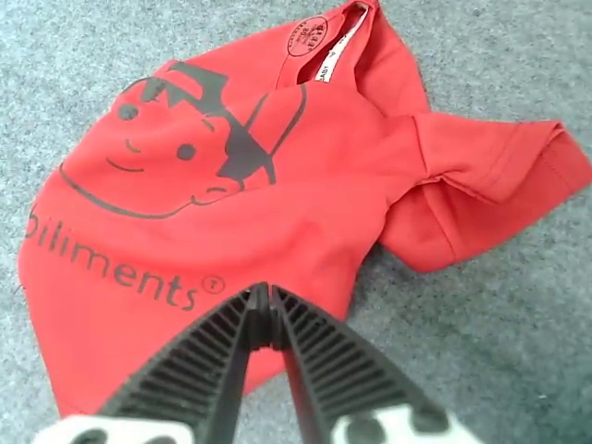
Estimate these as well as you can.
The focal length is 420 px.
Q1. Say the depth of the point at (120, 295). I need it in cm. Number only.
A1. 20.1

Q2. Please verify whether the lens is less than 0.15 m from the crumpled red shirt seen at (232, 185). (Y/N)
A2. N

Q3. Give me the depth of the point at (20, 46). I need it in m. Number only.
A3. 0.254

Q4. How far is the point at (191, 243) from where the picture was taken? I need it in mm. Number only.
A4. 196

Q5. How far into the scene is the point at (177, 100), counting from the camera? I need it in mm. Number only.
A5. 214

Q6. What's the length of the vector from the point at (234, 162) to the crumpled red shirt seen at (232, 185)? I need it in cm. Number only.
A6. 1.1

